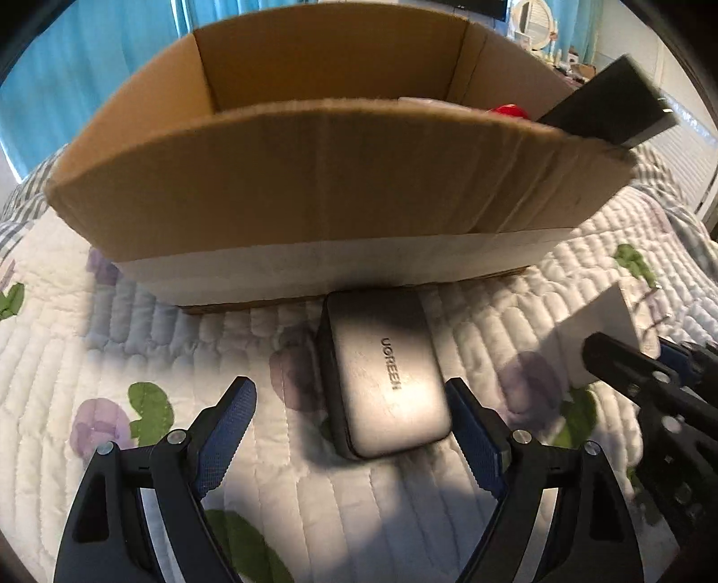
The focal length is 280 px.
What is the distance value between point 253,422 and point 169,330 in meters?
0.070

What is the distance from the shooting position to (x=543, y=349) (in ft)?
0.397

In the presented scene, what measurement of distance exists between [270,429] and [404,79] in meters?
0.271

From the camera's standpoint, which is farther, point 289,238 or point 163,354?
point 163,354

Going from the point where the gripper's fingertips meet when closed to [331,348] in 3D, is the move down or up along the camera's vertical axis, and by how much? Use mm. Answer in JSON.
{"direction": "up", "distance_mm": 19}

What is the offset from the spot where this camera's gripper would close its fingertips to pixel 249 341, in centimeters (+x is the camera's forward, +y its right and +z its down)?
(0.2, -5.0, -1.7)

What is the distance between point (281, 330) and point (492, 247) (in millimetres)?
105

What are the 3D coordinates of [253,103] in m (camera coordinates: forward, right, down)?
(0.178, -0.081, -0.174)

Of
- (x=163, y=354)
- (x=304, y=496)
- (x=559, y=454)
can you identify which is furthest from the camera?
(x=163, y=354)

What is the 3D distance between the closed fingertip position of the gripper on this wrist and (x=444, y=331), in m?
0.055

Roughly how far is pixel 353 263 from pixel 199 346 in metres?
0.093

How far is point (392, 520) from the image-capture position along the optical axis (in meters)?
0.089

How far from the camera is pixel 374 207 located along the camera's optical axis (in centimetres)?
6.9

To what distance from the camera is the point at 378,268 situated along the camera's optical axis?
0.325 feet

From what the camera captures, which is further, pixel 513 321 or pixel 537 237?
pixel 513 321

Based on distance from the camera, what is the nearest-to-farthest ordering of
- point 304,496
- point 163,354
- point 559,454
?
point 559,454 < point 304,496 < point 163,354

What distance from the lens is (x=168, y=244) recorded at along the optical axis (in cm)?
6.9

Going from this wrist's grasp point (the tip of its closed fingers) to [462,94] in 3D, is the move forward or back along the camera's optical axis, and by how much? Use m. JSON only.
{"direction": "forward", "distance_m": 0.037}

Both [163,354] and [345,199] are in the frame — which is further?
[163,354]

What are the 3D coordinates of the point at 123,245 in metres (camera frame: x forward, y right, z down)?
(0.065, -0.072, -0.020)

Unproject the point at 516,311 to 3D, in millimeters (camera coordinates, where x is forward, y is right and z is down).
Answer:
(137, 96, 3)

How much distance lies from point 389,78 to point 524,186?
193mm

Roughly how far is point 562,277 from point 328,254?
0.148 m

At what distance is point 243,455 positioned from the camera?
101mm

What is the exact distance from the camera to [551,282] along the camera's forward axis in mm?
136

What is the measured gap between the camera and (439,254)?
0.095 metres

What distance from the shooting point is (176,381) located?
0.377ft
